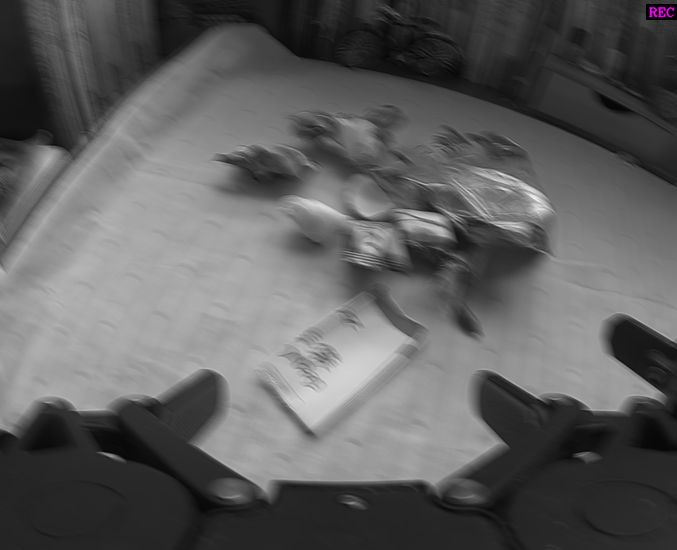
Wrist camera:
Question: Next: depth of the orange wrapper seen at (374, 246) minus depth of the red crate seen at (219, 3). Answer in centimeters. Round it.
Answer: -17 cm.

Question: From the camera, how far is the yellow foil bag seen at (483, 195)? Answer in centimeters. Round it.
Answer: 32 cm.

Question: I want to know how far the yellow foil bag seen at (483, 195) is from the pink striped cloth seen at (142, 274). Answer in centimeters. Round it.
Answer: 30 cm.

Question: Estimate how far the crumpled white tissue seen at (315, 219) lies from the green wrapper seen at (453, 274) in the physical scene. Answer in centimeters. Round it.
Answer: 12 cm.

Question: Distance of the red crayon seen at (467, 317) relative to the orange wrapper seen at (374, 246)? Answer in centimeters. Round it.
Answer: 9 cm.

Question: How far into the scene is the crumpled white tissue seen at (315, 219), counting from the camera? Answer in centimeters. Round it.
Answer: 32 cm.

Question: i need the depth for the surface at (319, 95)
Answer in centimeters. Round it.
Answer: 47 cm.

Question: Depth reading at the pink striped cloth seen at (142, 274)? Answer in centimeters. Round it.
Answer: 32 cm.

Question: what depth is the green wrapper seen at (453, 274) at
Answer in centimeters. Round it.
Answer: 30 cm.

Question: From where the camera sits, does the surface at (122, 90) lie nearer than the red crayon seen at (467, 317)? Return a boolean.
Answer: False

